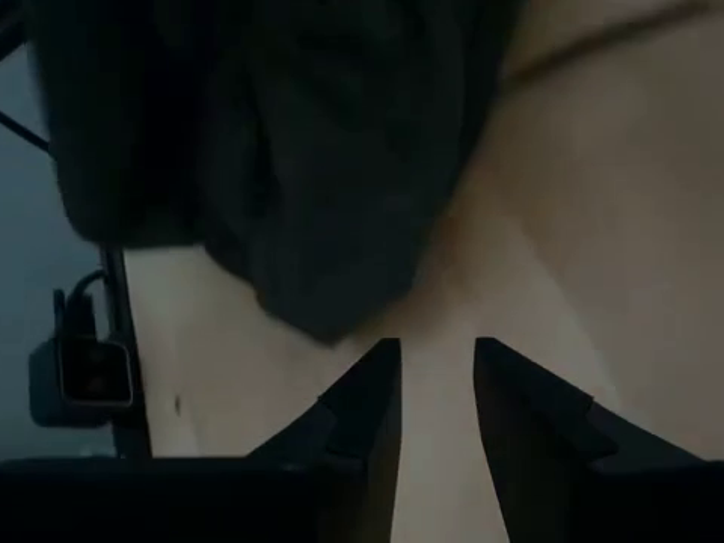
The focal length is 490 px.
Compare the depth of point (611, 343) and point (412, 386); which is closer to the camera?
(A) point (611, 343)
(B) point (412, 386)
A
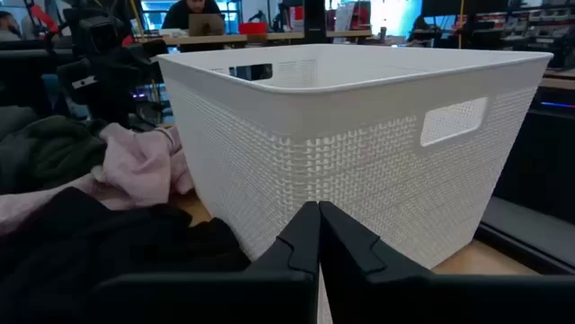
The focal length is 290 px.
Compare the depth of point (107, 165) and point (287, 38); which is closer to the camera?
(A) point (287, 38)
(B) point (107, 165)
B
